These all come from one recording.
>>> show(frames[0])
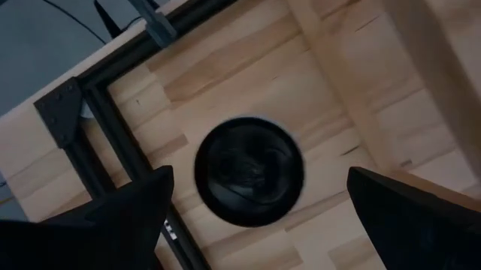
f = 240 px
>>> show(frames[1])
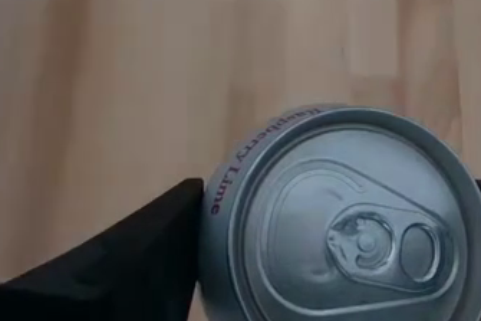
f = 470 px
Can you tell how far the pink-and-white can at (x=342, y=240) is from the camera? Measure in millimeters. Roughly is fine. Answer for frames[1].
roughly 89 mm

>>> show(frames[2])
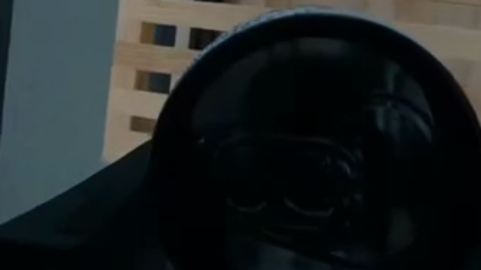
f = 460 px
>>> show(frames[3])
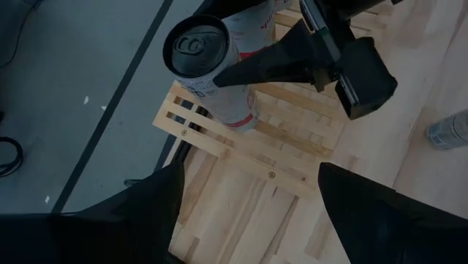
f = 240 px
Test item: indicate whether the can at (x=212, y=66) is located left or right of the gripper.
left

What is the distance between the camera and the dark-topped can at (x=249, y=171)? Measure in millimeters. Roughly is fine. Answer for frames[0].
roughly 122 mm

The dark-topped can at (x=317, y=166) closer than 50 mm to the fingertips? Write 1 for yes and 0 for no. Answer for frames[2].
1

